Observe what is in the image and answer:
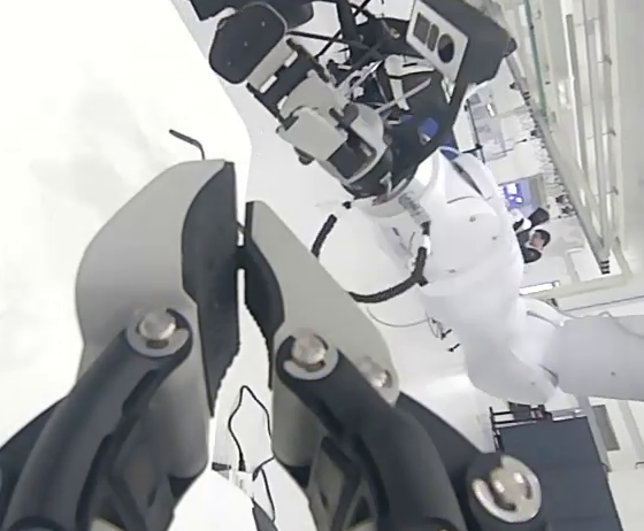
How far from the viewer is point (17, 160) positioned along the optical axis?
0.298 m

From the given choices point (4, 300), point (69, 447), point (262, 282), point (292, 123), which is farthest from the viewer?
point (292, 123)

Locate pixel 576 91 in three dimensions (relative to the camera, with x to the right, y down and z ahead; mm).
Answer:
(2623, -1812, 5934)

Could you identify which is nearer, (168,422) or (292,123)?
(168,422)

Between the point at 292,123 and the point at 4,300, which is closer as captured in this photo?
the point at 4,300

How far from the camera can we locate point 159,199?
110 mm

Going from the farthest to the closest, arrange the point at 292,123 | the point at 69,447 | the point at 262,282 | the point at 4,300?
the point at 292,123, the point at 4,300, the point at 262,282, the point at 69,447

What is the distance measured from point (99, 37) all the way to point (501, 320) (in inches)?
17.59

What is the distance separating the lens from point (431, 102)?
38.0 cm

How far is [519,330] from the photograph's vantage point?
1.929ft

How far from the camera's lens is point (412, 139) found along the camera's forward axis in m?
0.398

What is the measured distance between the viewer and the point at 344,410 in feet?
0.278

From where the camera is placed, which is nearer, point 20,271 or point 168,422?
point 168,422

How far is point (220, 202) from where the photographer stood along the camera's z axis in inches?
4.72

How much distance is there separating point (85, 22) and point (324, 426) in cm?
41.4

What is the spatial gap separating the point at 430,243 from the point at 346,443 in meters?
0.389

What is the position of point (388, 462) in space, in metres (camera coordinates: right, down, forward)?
(0.008, 0.026, 0.077)

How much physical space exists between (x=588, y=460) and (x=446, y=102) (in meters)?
6.015

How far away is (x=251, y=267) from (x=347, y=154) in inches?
10.42

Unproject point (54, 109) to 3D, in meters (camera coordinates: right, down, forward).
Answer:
(-0.177, -0.103, 0.337)

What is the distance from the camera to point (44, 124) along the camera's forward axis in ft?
1.069

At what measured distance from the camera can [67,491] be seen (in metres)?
0.067

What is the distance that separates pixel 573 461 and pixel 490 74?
19.733 feet
